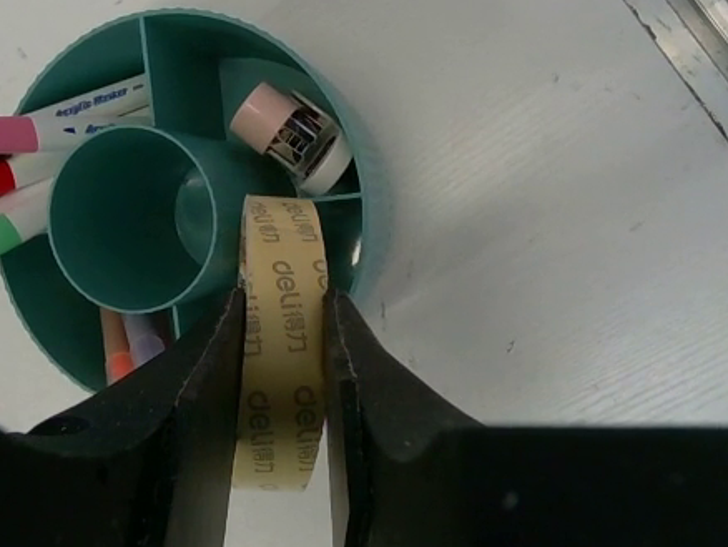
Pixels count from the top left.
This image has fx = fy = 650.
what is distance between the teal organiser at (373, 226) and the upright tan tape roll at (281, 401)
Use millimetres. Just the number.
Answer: 108
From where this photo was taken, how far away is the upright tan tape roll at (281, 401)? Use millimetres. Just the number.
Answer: 134
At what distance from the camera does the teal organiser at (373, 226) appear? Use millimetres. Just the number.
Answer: 232
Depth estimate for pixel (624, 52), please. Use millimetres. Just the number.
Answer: 287
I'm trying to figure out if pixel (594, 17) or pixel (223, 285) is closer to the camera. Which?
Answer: pixel (223, 285)
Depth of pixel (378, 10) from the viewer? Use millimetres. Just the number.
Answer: 302
